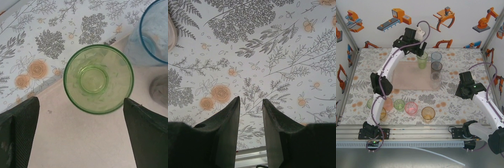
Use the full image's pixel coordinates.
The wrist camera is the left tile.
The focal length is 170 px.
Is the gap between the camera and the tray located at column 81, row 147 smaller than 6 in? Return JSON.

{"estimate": false}

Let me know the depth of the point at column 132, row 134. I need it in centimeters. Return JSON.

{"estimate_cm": 12.2}

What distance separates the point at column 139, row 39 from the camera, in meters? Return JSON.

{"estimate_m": 0.198}

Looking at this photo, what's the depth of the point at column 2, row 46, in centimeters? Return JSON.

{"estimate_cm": 33.7}

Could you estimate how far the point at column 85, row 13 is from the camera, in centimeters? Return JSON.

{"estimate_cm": 33.6}

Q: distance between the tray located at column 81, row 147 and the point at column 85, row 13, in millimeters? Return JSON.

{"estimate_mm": 274}

